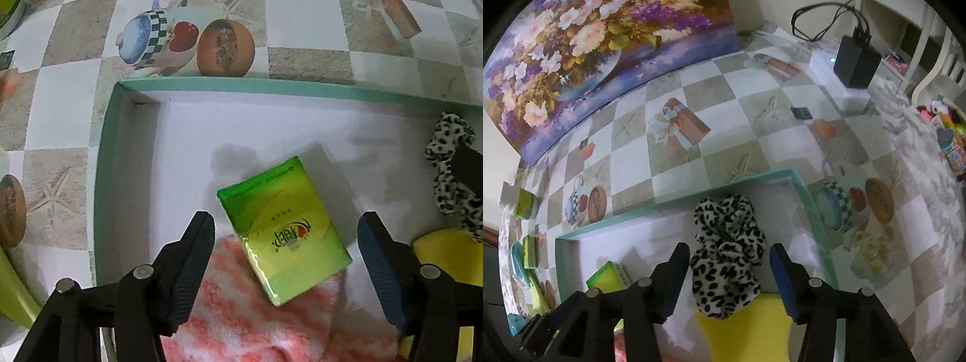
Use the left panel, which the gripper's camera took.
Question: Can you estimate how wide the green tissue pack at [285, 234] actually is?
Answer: approximately 46 mm

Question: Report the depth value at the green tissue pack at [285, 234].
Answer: approximately 131 mm

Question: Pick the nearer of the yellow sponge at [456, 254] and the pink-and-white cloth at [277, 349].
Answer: the pink-and-white cloth

